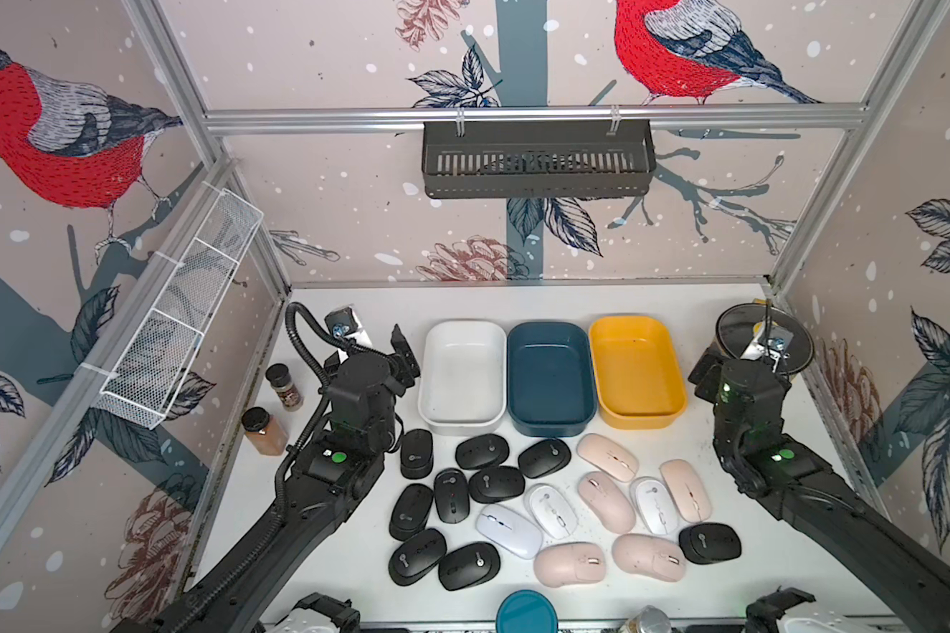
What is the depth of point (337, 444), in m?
0.616
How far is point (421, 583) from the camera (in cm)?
80.6
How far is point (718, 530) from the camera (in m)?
0.854
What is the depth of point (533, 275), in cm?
126.7
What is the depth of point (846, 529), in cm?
51.0
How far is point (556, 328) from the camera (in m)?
1.066
